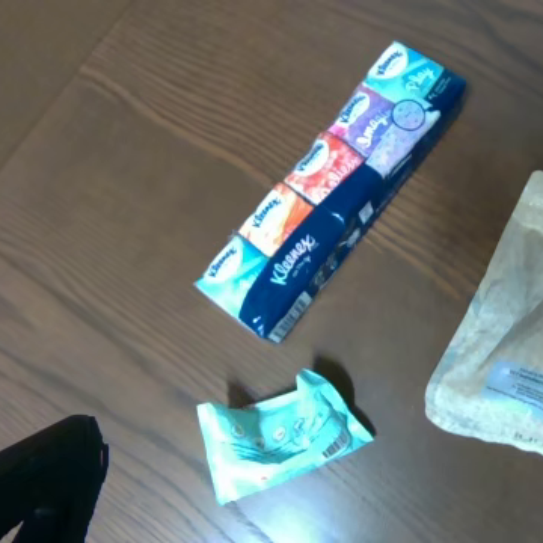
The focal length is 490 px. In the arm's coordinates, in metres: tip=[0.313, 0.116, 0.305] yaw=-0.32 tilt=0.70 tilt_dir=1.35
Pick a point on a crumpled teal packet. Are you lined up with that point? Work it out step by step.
Crumpled teal packet: pixel (284, 435)
Spot straight below the gripper: (367, 407)
Gap right in the picture ≈ -0.063 m
Gap up in the picture ≈ -0.021 m
Picture right, in the arm's axes = (cos(yaw), sin(yaw)) = (cos(-0.32), sin(-0.32)) = (0.949, -0.315)
Picture up, in the arm's axes = (-sin(yaw), cos(yaw)) = (0.315, 0.949)
Move = gap right × picture right + gap up × picture up = -0.063 × (0.949, -0.315) + (-0.021) × (0.315, 0.949) = (-0.066, 0.000) m
Target = tip + move = (0.313, 0.116) + (-0.066, 0.000) = (0.247, 0.116) m
Distance to move = √((-0.066)² + 0.000²) = 0.066 m
Lined up (within 0.02 m)? 0.066 ≥ 0.02, so no
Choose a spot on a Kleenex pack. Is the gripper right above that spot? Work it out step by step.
Kleenex pack: pixel (334, 181)
Spot straight below the gripper: (367, 407)
Gap right in the picture ≈ -0.023 m
Gap up in the picture ≈ 0.171 m
Picture right, in the arm's axes = (cos(yaw), sin(yaw)) = (cos(-0.32), sin(-0.32)) = (0.949, -0.315)
Picture up, in the arm's axes = (-sin(yaw), cos(yaw)) = (0.315, 0.949)
Move = gap right × picture right + gap up × picture up = -0.023 × (0.949, -0.315) + 0.171 × (0.315, 0.949) = (0.032, 0.170) m
Target = tip + move = (0.313, 0.116) + (0.032, 0.170) = (0.345, 0.286) m
Distance to move = √(0.032² + 0.170²) = 0.173 m
Lined up (within 0.02 m)? 0.173 ≥ 0.02, so no
